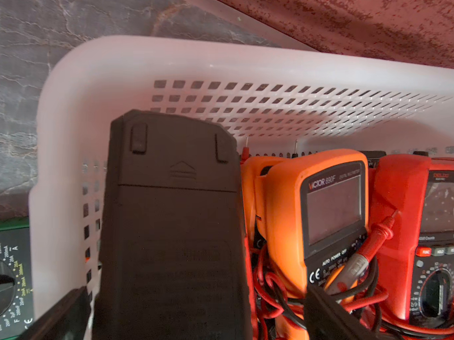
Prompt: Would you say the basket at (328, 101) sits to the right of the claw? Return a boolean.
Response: True

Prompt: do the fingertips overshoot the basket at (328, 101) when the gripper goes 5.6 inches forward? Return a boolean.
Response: True

